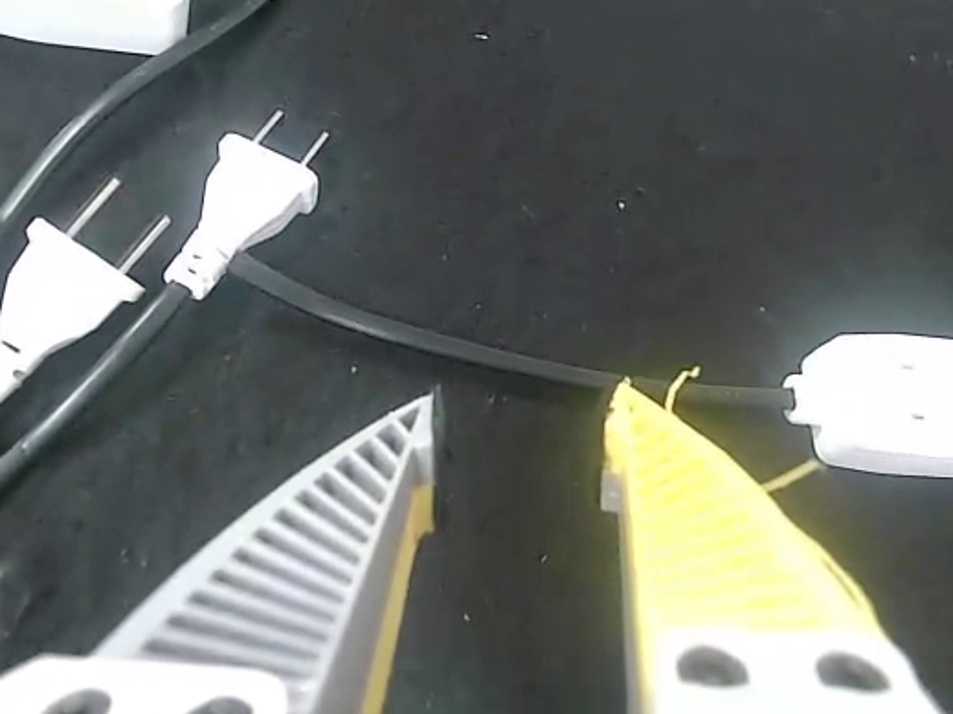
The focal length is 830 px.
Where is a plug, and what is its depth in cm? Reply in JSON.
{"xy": [61, 290], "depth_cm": 17.5}
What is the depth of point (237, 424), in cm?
18.1
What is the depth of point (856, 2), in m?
0.29
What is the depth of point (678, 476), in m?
0.11
